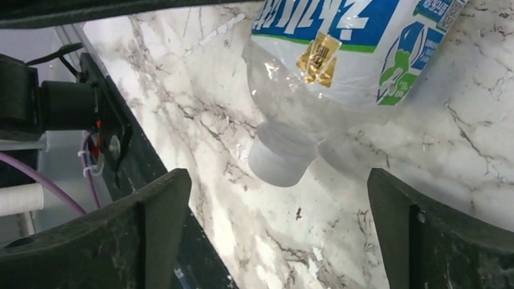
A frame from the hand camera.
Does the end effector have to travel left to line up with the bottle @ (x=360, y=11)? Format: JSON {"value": false}
